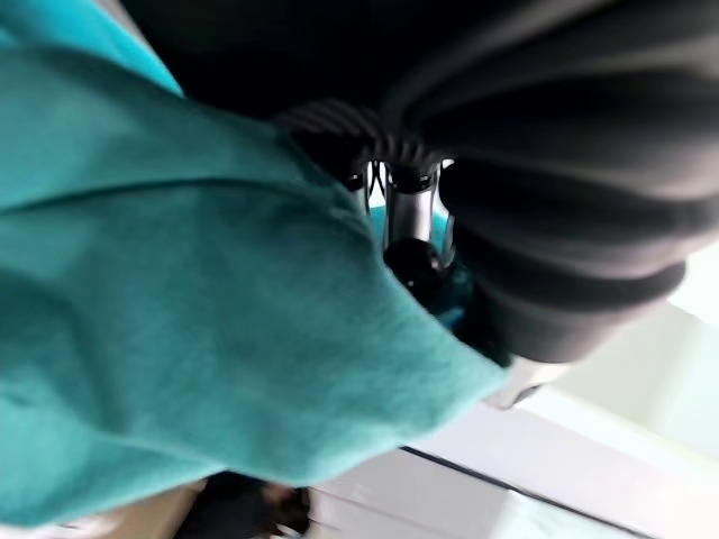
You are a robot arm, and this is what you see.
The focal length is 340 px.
<question>What is the depth value of point (402, 109)? I need it in inches.</question>
<answer>2.5 inches</answer>
<question>Tell me the distance from the viewpoint to point (270, 366). I need it in inches.</question>
<answer>3.1 inches</answer>
<question>quick q: point (201, 268) under 2 inches from the cam? Yes or no?</question>
<answer>No</answer>
<question>what is distance of point (26, 440) to the camera
I need it in inches.</question>
<answer>3.1 inches</answer>
<question>Please report the distance between the lens and point (460, 272). I need it in inches.</question>
<answer>4.1 inches</answer>
